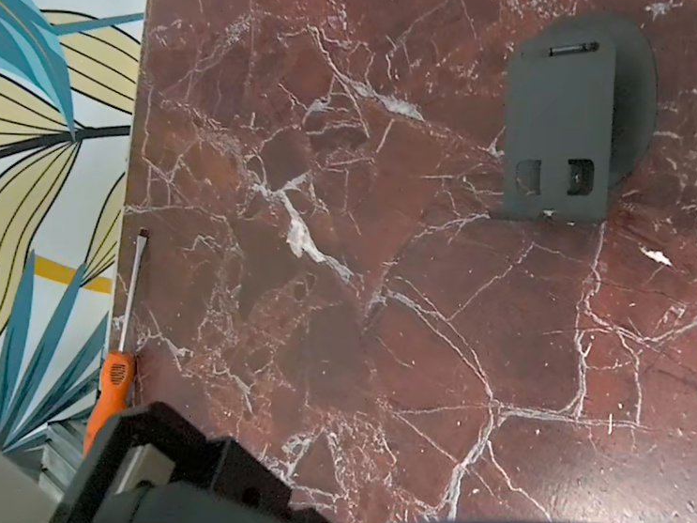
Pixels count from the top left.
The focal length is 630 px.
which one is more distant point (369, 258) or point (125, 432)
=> point (369, 258)
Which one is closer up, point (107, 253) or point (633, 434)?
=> point (633, 434)
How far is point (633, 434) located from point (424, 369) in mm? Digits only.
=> 132
